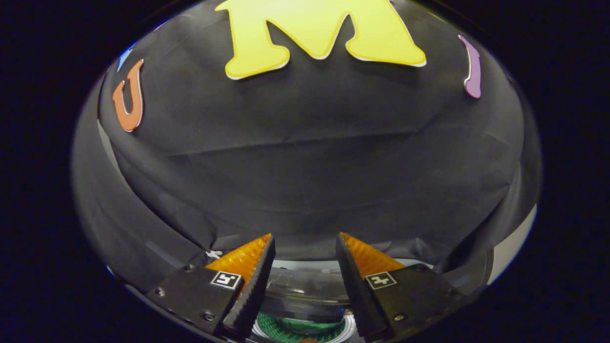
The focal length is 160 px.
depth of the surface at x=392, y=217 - 53.2 cm
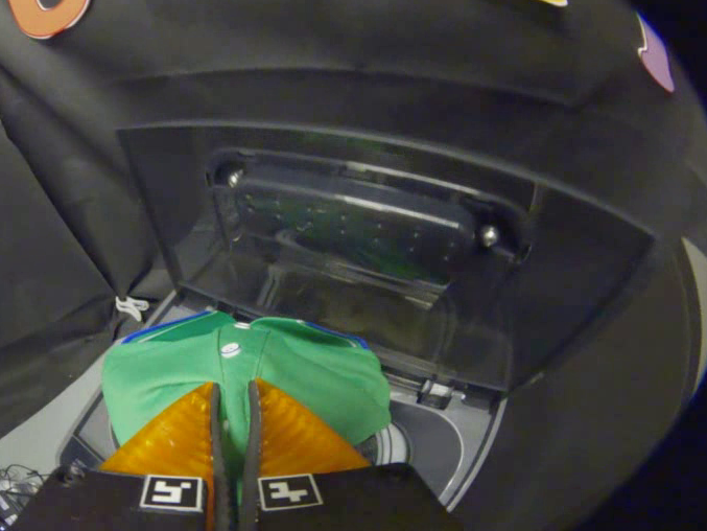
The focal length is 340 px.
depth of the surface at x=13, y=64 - 31.1 cm
